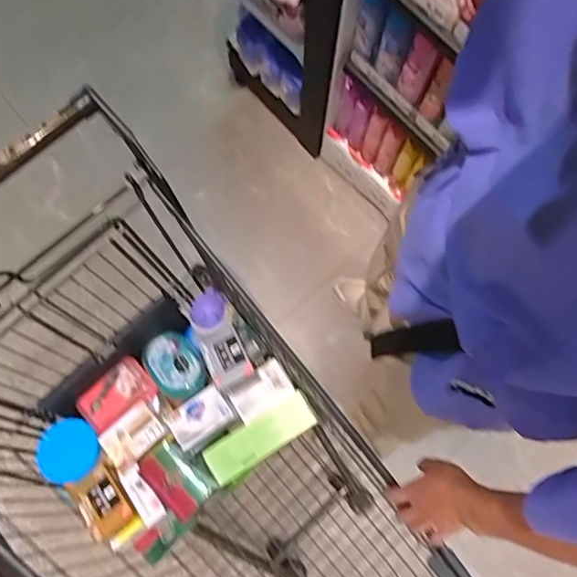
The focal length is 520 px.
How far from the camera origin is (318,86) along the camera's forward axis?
130.7 cm

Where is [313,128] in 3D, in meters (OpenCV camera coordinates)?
(0.074, -0.470, 1.499)

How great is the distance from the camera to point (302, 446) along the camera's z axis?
1.007m

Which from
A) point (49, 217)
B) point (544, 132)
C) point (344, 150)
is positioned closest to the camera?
point (544, 132)

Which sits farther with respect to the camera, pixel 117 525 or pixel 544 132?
pixel 117 525

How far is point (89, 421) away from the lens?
83.4 cm

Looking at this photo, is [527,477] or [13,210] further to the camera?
[13,210]

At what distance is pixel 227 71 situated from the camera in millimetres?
1624

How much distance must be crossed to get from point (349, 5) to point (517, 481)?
118.6 centimetres

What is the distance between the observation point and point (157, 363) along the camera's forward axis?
0.866 m

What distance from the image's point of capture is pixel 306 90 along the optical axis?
4.441ft

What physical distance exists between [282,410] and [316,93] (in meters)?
0.858

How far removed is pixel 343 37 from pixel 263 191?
64.2cm

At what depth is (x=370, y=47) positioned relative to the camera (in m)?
1.065

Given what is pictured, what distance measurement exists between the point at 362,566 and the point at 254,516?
220 millimetres

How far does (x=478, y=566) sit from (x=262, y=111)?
1.473 metres

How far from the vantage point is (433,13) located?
83.6 cm

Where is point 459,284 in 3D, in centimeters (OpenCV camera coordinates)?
(15.6, -0.4, 46.7)

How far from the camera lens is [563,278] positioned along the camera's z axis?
0.312 meters

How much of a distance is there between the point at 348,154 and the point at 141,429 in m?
0.981

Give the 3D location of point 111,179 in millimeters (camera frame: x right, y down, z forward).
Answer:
(-579, -359, 1695)

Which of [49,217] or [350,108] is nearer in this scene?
[350,108]

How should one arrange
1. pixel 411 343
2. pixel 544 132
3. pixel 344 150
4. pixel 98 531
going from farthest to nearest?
pixel 344 150, pixel 98 531, pixel 411 343, pixel 544 132
